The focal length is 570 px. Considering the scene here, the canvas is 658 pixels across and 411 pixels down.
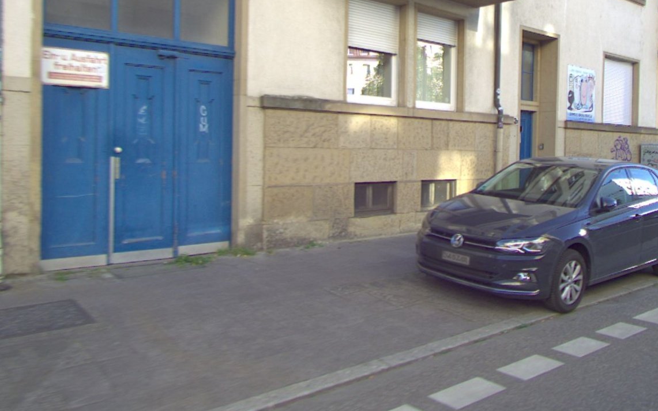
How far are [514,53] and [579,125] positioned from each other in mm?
2781

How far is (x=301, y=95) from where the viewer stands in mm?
7996

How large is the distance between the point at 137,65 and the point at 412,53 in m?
4.37

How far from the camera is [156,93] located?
281 inches

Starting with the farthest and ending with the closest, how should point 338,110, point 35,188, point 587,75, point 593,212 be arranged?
point 587,75, point 338,110, point 35,188, point 593,212

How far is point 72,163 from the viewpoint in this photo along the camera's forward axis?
6652 mm

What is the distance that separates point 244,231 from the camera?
773 cm

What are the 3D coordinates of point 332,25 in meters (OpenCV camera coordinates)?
(0.05, -2.56, 8.27)

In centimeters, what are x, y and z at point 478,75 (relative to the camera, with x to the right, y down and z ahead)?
(277, -229, 1023)

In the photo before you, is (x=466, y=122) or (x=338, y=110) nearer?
(x=338, y=110)

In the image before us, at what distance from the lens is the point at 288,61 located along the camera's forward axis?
7906 millimetres

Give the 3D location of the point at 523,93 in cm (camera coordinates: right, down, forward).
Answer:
(425, -234, 1206)

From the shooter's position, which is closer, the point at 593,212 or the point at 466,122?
the point at 593,212

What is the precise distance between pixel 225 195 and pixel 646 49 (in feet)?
39.8

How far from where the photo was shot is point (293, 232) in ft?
26.7

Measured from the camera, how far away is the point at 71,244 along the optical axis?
674cm

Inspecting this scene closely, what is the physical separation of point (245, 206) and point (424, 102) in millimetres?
3891

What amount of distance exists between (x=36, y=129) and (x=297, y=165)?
3233 mm

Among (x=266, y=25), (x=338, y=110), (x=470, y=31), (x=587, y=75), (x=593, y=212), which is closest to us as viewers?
(x=593, y=212)

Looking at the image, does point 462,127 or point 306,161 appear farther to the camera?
point 462,127

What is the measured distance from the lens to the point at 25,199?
622cm

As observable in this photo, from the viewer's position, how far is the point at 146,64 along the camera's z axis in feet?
22.9

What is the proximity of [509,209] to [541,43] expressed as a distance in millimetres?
7789
